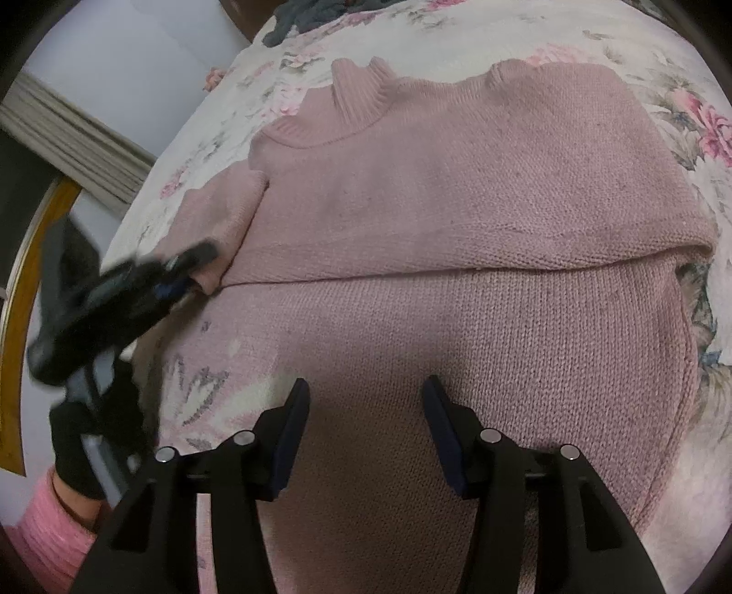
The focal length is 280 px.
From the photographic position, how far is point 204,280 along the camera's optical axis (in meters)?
0.193

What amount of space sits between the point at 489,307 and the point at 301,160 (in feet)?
0.702

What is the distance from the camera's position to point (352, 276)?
14.0 cm

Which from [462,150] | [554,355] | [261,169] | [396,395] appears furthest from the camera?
[261,169]

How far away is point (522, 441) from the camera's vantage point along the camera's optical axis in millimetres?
77

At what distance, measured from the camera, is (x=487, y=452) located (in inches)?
2.67

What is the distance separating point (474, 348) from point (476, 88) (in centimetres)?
18.7

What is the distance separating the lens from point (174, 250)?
27.2 centimetres

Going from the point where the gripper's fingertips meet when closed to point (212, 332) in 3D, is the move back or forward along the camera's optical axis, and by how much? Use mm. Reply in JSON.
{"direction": "forward", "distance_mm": 56}

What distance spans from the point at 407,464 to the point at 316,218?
0.153 m

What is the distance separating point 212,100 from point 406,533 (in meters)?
1.139

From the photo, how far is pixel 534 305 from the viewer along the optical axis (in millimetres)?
88

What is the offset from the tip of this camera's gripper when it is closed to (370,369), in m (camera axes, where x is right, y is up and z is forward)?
(0.001, 0.013, -0.015)

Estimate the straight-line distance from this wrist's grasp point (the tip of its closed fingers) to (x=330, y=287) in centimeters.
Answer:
5.5

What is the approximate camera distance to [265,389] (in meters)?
0.137

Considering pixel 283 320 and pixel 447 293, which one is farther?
pixel 283 320

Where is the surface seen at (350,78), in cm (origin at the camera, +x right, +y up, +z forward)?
(-1.7, 25.6, 23.0)

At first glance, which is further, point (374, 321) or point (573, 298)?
point (374, 321)

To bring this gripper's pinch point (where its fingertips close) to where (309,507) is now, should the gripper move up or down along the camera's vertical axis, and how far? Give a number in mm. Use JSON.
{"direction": "down", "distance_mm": 49}

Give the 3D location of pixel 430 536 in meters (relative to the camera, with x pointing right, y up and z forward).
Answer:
(0.023, -0.082, 0.076)

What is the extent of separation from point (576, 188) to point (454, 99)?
121 mm

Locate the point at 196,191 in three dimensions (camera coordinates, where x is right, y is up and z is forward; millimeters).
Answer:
(-233, 166, 310)

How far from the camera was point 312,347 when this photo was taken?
133 mm

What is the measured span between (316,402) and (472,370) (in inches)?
2.69

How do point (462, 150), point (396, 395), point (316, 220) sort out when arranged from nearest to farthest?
point (396, 395), point (462, 150), point (316, 220)

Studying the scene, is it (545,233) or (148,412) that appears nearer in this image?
(545,233)

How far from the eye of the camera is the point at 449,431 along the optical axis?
79 mm
